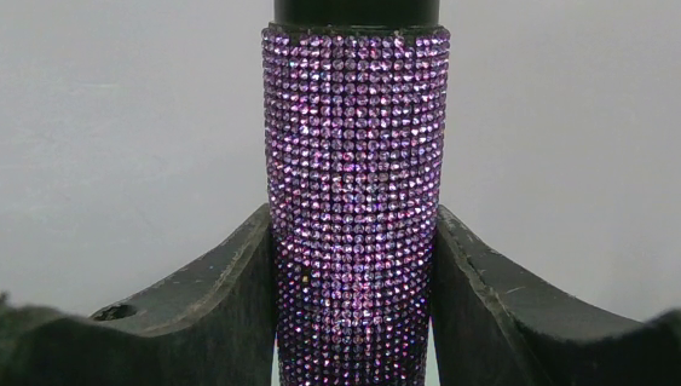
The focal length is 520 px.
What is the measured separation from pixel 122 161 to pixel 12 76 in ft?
0.533

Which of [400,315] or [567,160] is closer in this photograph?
[400,315]

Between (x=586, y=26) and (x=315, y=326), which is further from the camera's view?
(x=586, y=26)

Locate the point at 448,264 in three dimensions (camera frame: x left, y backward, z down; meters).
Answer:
(-0.022, -0.109, 0.015)

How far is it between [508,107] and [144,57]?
1.504 ft

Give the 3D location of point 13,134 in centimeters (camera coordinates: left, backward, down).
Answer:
(35.3, -56.6, -6.3)

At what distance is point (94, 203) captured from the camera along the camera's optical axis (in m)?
0.659

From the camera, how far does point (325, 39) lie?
3.56 inches

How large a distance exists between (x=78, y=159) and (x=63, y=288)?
16.8cm

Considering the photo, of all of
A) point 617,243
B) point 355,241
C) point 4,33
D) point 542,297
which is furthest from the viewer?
point 617,243

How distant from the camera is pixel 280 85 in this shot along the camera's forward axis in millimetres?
99

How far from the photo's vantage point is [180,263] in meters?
0.790

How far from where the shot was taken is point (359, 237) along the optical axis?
0.103 m

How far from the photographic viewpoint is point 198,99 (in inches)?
28.40

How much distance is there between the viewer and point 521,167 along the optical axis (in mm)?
652

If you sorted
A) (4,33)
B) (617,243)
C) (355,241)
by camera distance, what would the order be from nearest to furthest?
(355,241)
(4,33)
(617,243)

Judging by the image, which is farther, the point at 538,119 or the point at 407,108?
the point at 538,119

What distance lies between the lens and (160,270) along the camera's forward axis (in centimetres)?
76.7

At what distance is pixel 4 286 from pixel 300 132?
2.123ft

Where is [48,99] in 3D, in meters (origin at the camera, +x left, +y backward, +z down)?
(0.324, -0.580, -0.104)

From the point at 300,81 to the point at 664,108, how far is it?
1.828 feet

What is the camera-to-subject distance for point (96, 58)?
601mm

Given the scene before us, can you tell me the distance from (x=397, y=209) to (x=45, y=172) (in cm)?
61.0
